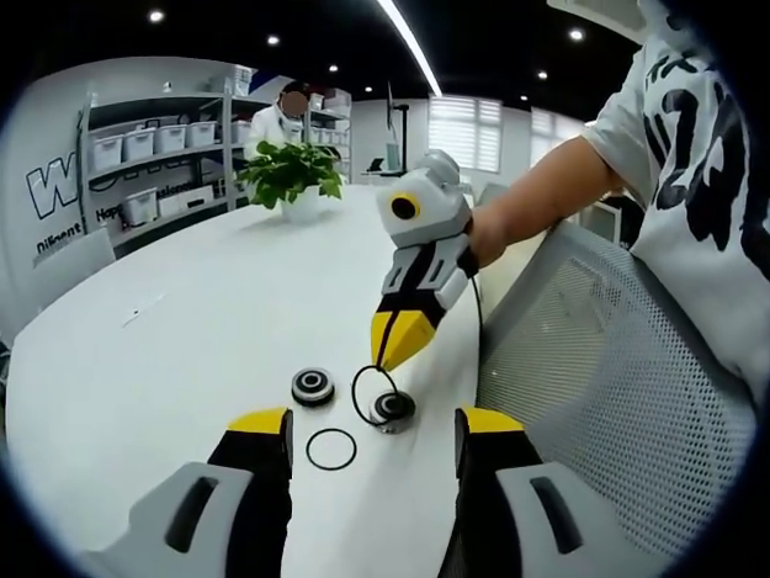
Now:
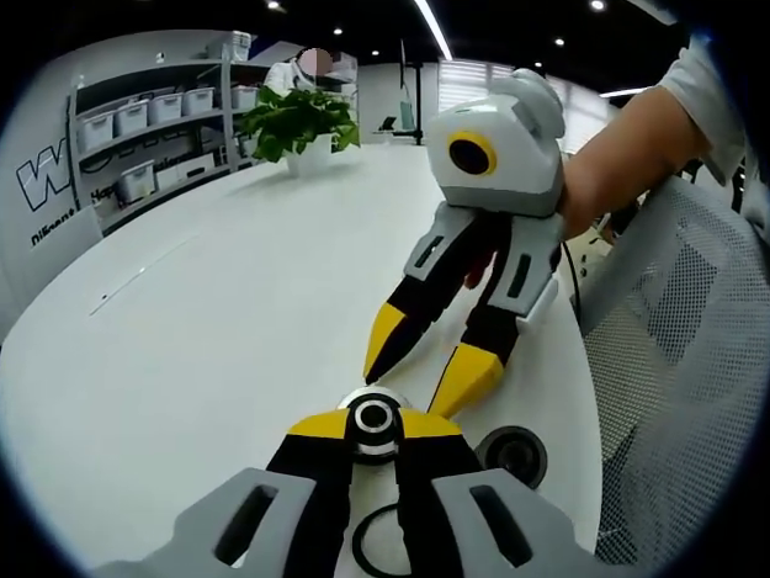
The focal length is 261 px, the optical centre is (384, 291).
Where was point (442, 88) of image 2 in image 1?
[432, 124]
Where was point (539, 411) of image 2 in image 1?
[425, 390]
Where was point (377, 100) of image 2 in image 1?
[369, 136]
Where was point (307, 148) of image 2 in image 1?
[297, 198]
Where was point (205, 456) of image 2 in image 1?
[224, 405]
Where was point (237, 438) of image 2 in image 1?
[245, 394]
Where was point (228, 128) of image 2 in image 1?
[227, 162]
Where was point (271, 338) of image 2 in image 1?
[268, 343]
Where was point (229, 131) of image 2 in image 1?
[228, 165]
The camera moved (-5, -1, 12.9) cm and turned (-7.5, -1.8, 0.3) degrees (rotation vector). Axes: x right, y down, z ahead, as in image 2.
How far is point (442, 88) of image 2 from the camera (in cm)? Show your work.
Same point in image 1: (432, 124)
Lens distortion: too large to triangulate
Depth ≈ 392.1 cm
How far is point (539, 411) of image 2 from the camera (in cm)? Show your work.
Same point in image 1: (425, 390)
Lens distortion: too large to triangulate
Depth ≈ 13.6 cm
